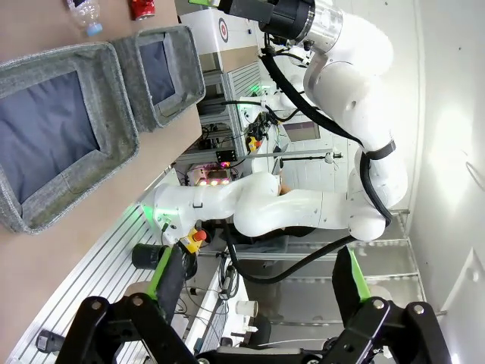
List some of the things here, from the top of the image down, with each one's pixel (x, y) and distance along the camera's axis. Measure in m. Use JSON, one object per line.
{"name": "gray fabric storage bin", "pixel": [161, 70], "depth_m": 0.687}
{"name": "gray fabric storage bin", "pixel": [67, 123], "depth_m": 0.401}
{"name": "red emergency stop button", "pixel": [201, 235], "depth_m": 1.011}

